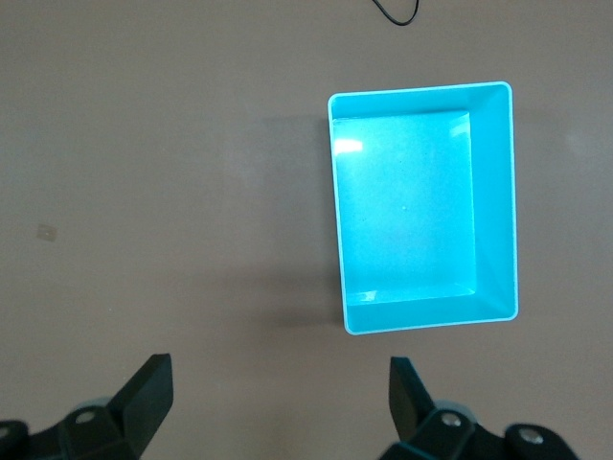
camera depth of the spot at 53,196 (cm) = 57.6
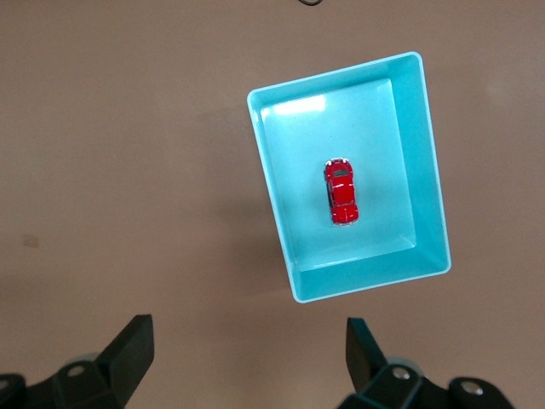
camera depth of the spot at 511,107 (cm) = 54.1
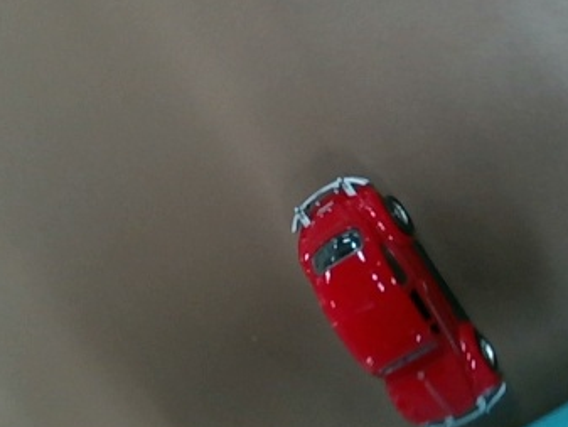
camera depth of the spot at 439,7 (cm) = 25.3
